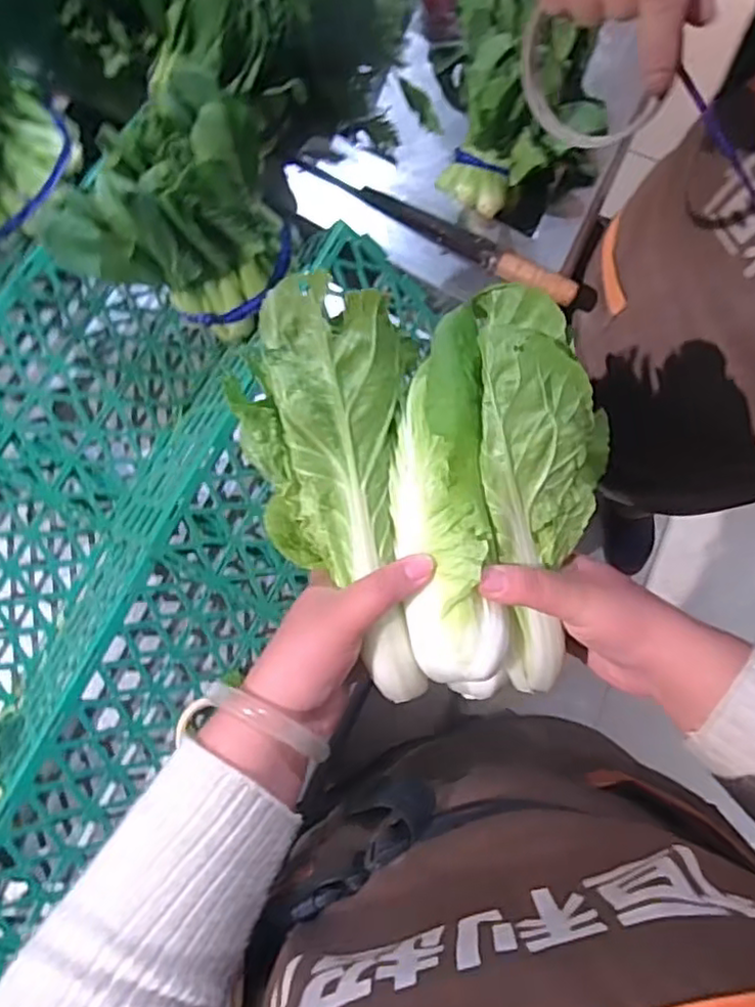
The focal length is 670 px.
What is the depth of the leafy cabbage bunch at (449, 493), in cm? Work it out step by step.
Opposite edges: (486, 290), (483, 699)
Real span ≈ 24.6 cm
Span in the image = √((486 − 483)² + (699 − 290)²) = 409 px
Distance from the camera = focal length × real span / span in the image = 670 × 24.6 / 409 = 40.3 cm
